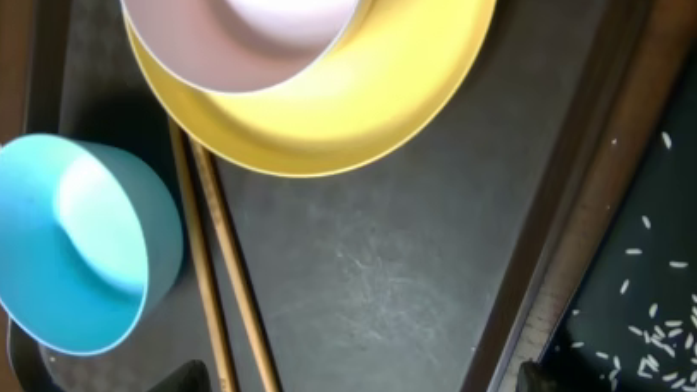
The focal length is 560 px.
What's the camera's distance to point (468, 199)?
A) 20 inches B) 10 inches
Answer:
B)
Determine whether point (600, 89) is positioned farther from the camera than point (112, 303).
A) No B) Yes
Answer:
A)
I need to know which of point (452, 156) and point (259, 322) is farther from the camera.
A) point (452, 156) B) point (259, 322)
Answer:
B)
